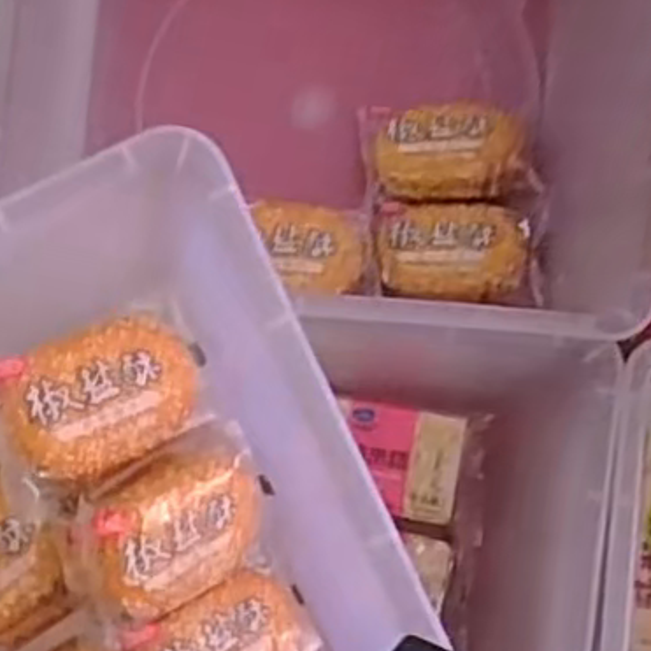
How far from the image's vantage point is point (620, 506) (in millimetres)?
475

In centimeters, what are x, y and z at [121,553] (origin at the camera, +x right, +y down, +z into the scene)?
(-7.4, 8.3, 38.5)

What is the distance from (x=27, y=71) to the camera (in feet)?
1.681

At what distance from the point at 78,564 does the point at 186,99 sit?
31.9 centimetres

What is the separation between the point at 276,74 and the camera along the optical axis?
63.8cm

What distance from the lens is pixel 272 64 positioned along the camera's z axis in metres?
0.638

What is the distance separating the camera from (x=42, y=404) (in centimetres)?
39.7

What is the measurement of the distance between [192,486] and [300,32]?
323 millimetres

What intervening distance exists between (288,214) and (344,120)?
0.257 feet

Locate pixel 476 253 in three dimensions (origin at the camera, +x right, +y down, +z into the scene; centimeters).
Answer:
(7.6, -3.5, 59.1)

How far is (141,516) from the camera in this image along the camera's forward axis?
387mm

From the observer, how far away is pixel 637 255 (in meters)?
0.503

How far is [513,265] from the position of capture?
1.930 feet

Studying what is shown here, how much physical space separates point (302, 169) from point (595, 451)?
241 mm

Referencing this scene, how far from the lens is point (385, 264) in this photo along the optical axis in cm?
59.4

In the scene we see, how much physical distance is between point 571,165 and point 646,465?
17.7 centimetres

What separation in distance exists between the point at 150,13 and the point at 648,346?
336 millimetres

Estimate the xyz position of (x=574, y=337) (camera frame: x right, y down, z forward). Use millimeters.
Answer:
(104, 7, 484)
